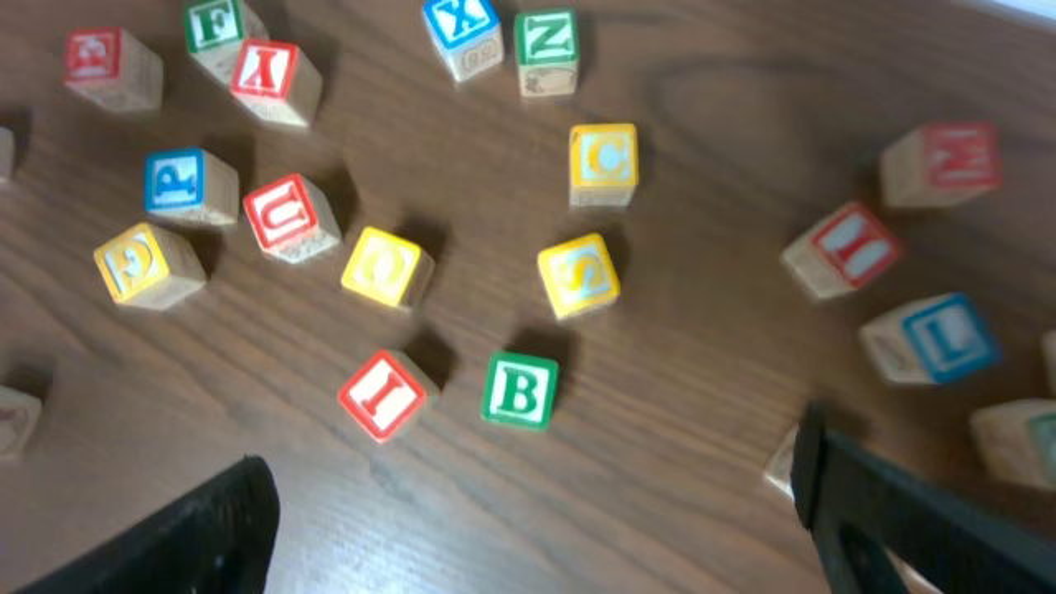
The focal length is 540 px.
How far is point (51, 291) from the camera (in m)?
0.286
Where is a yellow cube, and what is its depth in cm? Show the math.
Pixel: (578, 271)
Edges: (568, 243), (590, 309)
Apparent size = √((590 − 568)² + (309 − 243)²) = 70 px
True size ≈ 3.1 cm
Depth = focal length × true size / apparent size = 540 × 3.1 / 70 = 23.9 cm
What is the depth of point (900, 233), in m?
0.264
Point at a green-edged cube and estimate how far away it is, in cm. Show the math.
Pixel: (545, 30)
Edges: (516, 56), (577, 50)
Apparent size = √((577 − 516)² + (56 − 50)²) = 61 px
True size ≈ 2.9 cm
Depth = focal length × true size / apparent size = 540 × 2.9 / 61 = 25.7 cm
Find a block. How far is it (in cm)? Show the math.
Pixel: (149, 263)
Edges: (127, 231), (171, 305)
Apparent size = √((171 − 127)² + (305 − 231)²) = 86 px
True size ≈ 4.1 cm
Depth = focal length × true size / apparent size = 540 × 4.1 / 86 = 25.7 cm
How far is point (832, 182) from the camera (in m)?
0.269
